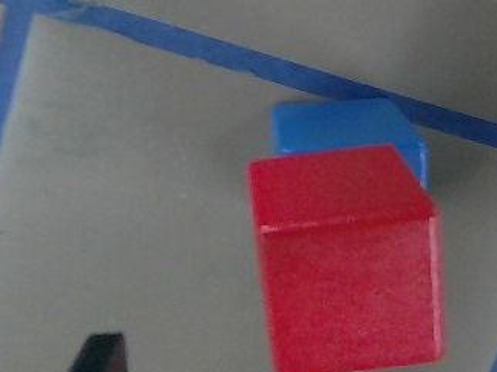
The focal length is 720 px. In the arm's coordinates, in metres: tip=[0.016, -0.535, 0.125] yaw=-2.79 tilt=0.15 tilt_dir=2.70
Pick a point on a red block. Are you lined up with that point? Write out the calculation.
Red block: pixel (348, 221)
Where the gripper would land: (320, 281)
Error right in the image ≈ 0.007 m
Error up in the image ≈ 0.014 m
Image right, in the arm's axes = (cos(yaw), sin(yaw)) = (cos(-2.79), sin(-2.79)) = (-0.939, -0.344)
Image up, in the arm's axes = (-sin(yaw), cos(yaw)) = (0.344, -0.939)
Move = error right × image right + error up × image up = 0.007 × (-0.939, -0.344) + 0.014 × (0.344, -0.939) = (-0.002, -0.016) m
New position = tip + move = (0.016, -0.535) + (-0.002, -0.016) = (0.014, -0.551) m
Length of the move = √((-0.002)² + (-0.016)²) = 0.016 m
Lined up (within 0.02 m)? 0.016 < 0.02, so yes
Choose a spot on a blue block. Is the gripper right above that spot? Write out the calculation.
Blue block: pixel (306, 125)
Where the gripper would land: (320, 281)
Error right in the image ≈ 0.006 m
Error up in the image ≈ 0.022 m
Image right, in the arm's axes = (cos(yaw), sin(yaw)) = (cos(-2.79), sin(-2.79)) = (-0.939, -0.344)
Image up, in the arm's axes = (-sin(yaw), cos(yaw)) = (0.344, -0.939)
Move = error right × image right + error up × image up = 0.006 × (-0.939, -0.344) + 0.022 × (0.344, -0.939) = (0.002, -0.023) m
New position = tip + move = (0.016, -0.535) + (0.002, -0.023) = (0.018, -0.558) m
Length of the move = √(0.002² + (-0.023)²) = 0.023 m
Lined up (within 0.02 m)? 0.023 ≥ 0.02, so no
